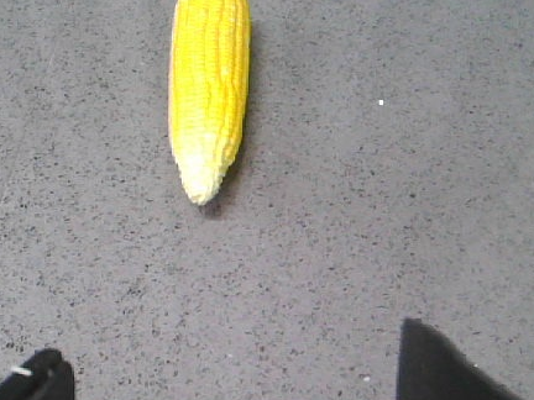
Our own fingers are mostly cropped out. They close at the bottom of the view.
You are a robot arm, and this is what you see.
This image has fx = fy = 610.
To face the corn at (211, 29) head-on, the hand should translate 15 mm to the left and 50 mm up.
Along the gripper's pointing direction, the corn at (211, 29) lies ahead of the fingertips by 295 mm.
